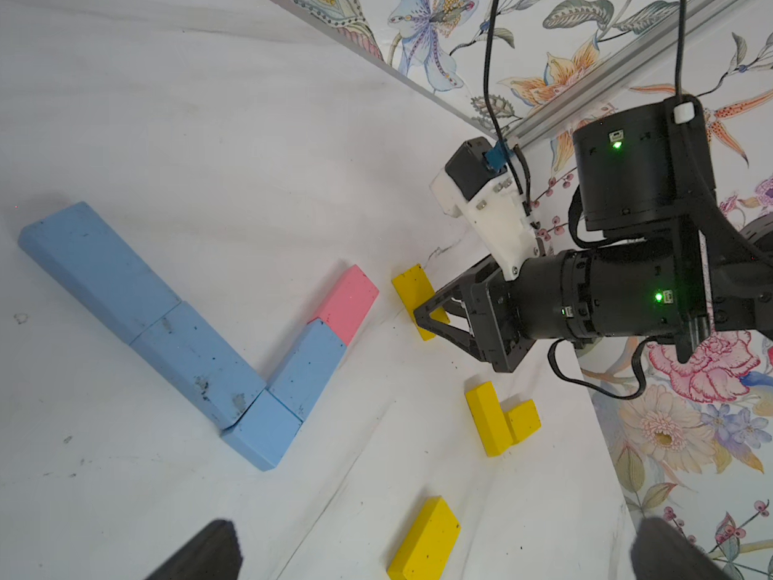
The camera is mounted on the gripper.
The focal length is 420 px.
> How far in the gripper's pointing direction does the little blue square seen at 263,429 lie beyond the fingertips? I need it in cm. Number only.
11.1
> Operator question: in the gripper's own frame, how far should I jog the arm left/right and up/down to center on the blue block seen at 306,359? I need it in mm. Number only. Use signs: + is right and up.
(-83, -55)
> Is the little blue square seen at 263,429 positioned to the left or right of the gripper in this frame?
left
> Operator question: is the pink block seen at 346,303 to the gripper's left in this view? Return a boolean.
true
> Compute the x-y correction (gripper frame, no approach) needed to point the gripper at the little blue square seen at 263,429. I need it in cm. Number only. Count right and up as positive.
(-9.5, -6.8)
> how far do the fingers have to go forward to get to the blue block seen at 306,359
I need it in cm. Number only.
15.6
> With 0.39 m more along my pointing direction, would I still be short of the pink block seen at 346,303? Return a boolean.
false
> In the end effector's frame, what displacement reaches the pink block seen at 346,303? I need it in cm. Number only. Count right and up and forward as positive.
(-6.7, -4.4, 20.8)
